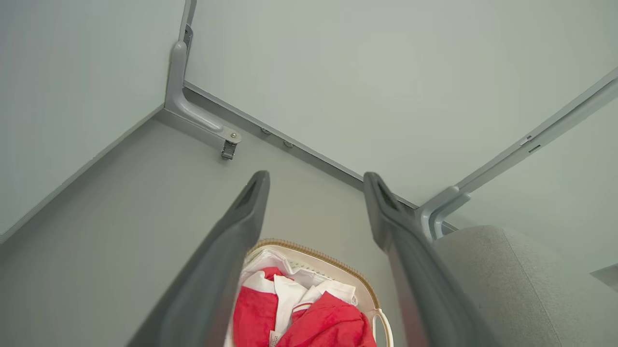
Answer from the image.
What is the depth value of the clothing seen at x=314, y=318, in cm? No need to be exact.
Maybe 37 cm.
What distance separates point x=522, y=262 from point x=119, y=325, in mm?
About 781 mm apart.
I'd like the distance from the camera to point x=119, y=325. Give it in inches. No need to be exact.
Roughly 14 in from the viewpoint.
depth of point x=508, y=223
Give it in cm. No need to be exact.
Around 90 cm.
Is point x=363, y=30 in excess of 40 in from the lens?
no
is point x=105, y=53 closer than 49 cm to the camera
yes
